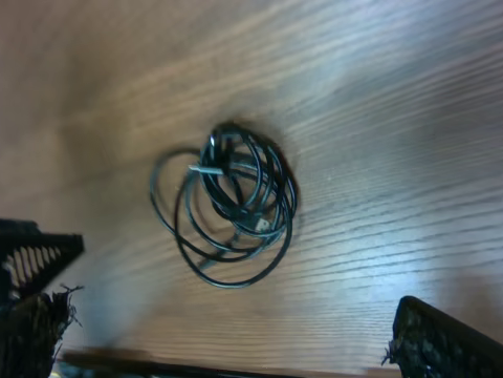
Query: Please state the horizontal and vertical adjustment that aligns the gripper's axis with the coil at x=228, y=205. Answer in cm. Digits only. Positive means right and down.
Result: (-0.3, 7.0)
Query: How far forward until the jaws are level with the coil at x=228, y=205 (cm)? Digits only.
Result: 19.8
